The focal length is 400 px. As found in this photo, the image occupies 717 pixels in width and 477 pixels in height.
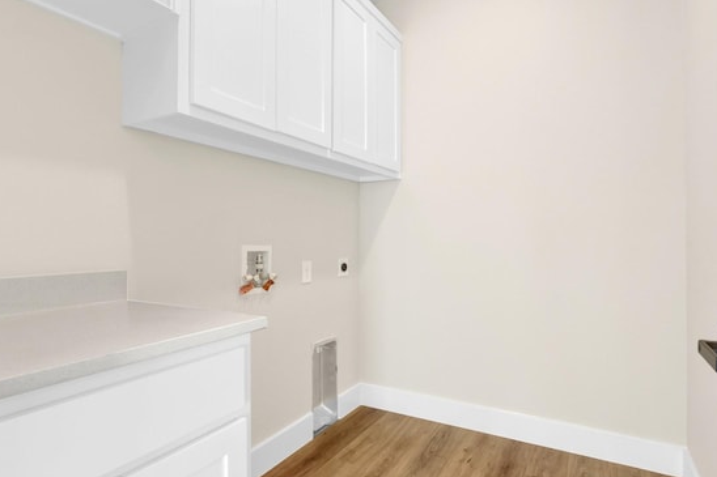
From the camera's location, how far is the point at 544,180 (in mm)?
2052

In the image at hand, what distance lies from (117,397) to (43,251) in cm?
66

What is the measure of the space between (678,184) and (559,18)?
100 centimetres

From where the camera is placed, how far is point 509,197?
2.14 m

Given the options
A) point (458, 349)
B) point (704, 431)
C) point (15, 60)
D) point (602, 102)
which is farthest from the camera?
point (458, 349)

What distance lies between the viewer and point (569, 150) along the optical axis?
1992 mm

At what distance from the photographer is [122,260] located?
1.29m

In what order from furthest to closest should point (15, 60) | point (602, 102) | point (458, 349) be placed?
point (458, 349), point (602, 102), point (15, 60)

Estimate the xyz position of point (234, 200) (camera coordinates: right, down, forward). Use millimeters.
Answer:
(-520, -159, 1671)

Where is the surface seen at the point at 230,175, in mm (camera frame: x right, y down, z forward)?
(-532, -261, 1656)

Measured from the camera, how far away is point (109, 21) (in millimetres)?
1194

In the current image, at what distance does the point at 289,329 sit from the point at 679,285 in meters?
1.79

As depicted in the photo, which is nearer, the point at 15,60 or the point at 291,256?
the point at 15,60

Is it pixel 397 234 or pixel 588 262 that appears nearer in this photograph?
pixel 588 262

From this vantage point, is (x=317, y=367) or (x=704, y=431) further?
(x=317, y=367)

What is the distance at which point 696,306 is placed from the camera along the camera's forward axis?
1584 millimetres

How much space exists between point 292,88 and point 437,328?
1538mm

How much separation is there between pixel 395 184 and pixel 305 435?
1489 mm

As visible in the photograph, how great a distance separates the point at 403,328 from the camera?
2438mm

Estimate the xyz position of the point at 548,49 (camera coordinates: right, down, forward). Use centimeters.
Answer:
(98, -97, 204)

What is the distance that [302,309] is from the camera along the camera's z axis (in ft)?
6.75

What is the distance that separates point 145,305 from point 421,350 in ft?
5.33

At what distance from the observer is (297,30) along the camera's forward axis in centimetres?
159
